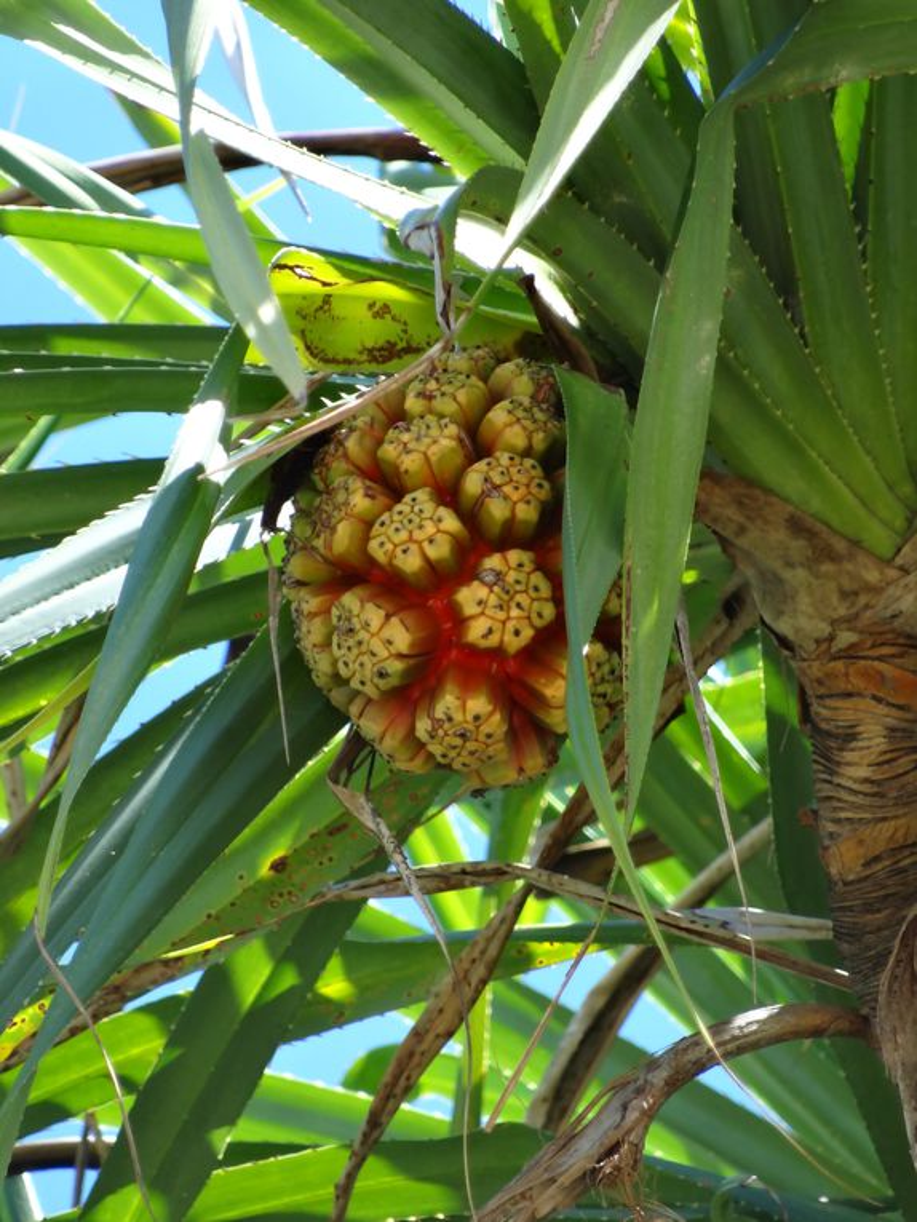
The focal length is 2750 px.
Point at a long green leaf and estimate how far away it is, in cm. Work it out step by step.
Pixel: (673, 433)
Edge pixels: (630, 812), (716, 117)
Size in the image = √((716 - 630)² + (812 - 117)²) = 700 px
Real size ≈ 31.0 cm
Depth = focal length · real size / size in the image = 2750 · 31.0 / 700 = 121.8 cm
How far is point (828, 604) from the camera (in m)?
1.457
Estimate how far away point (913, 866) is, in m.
1.469
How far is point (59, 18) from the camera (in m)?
1.424
